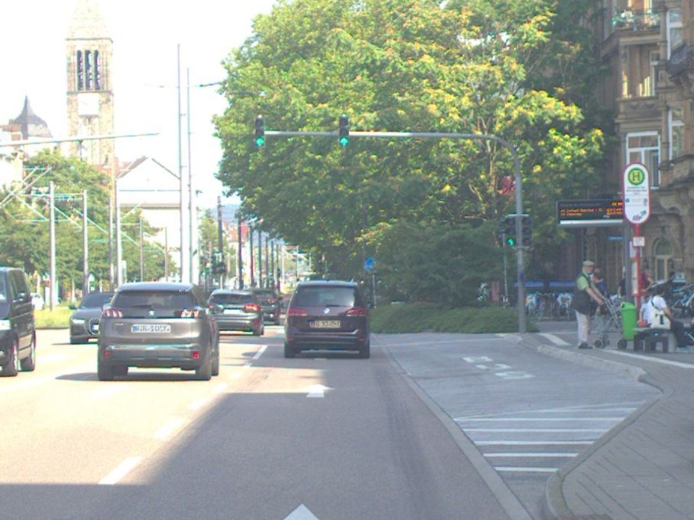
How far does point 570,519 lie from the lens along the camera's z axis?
16.5m

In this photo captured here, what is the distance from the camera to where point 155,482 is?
20.1 metres

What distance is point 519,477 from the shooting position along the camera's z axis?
20.8 m

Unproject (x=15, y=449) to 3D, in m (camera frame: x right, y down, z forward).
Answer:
(-3.04, 1.73, 23.93)

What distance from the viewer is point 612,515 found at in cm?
1650

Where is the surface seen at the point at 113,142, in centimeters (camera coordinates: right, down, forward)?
(-630, -314, 7050)

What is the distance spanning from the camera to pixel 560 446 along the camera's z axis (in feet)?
79.5

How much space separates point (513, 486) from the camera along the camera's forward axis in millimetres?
20161

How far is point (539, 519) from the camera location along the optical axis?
57.3ft

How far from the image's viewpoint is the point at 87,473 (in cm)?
2100

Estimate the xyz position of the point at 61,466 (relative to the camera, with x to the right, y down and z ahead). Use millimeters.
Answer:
(-2390, 1715, 21835)

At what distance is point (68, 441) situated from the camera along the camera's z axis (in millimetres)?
25096
